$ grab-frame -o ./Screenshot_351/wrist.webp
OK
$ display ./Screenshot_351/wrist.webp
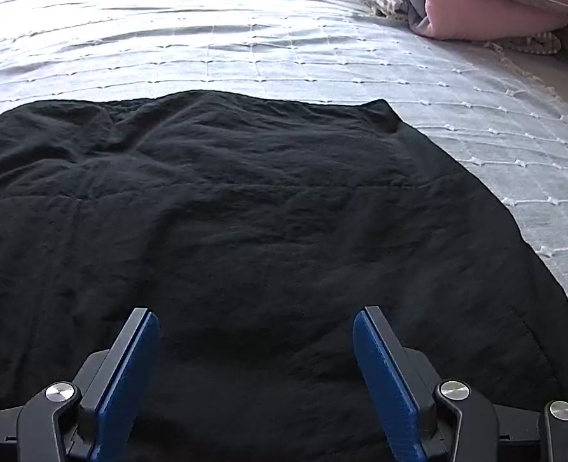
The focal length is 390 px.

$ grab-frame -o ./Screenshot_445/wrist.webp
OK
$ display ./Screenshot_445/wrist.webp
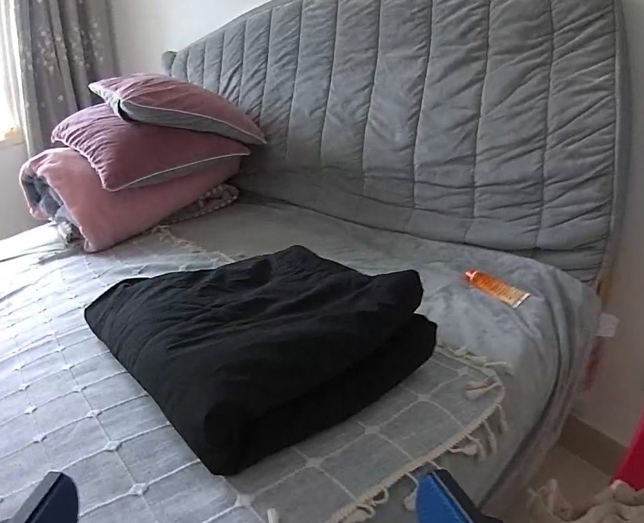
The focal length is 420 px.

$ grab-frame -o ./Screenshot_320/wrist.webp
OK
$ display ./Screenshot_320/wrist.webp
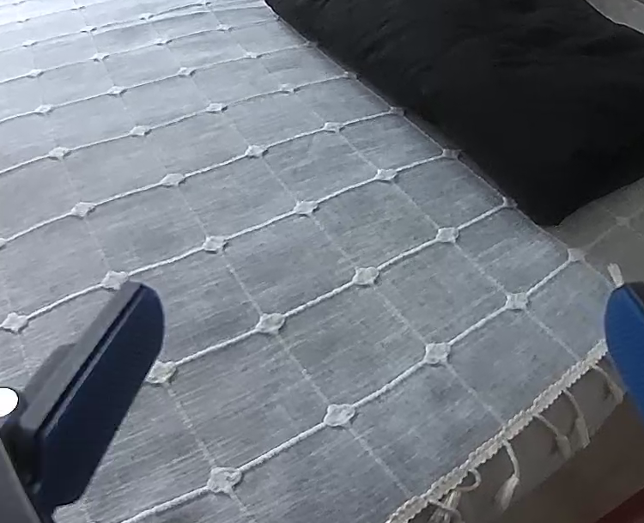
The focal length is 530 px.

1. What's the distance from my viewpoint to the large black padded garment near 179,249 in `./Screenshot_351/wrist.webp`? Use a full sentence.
From the lens, the large black padded garment near 179,249 in `./Screenshot_351/wrist.webp` is about 8.5 in away.
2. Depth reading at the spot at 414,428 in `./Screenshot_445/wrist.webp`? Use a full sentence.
The depth of the spot at 414,428 in `./Screenshot_445/wrist.webp` is 15.0 in.
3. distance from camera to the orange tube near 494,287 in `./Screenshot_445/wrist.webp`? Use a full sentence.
The orange tube near 494,287 in `./Screenshot_445/wrist.webp` sits 26.3 in from the camera.
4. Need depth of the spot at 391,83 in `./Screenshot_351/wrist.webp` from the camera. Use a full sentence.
The spot at 391,83 in `./Screenshot_351/wrist.webp` is at a depth of 20.6 in.
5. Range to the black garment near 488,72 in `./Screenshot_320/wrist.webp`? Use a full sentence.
The depth at the black garment near 488,72 in `./Screenshot_320/wrist.webp` is 14.7 in.
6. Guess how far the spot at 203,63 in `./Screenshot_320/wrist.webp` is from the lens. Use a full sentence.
The range from the camera to the spot at 203,63 in `./Screenshot_320/wrist.webp` is 19.3 in.
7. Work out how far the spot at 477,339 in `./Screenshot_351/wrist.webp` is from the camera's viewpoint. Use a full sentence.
The depth at the spot at 477,339 in `./Screenshot_351/wrist.webp` is 7.1 in.
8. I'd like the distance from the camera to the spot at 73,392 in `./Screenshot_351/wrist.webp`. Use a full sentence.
Looking through the camera, the spot at 73,392 in `./Screenshot_351/wrist.webp` is about 2.8 in away.
